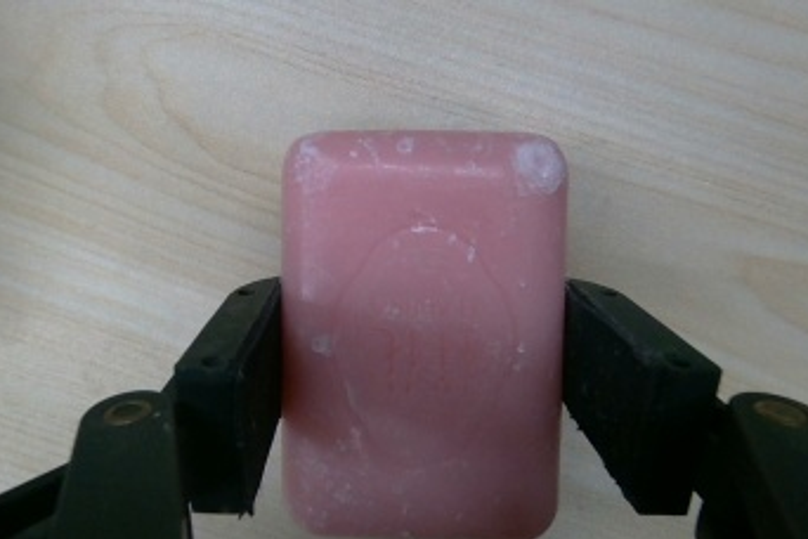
From the image, the width of the pink soap bar is estimated at 1.8in.
Judging from the image, the pink soap bar is about 2.7in long.
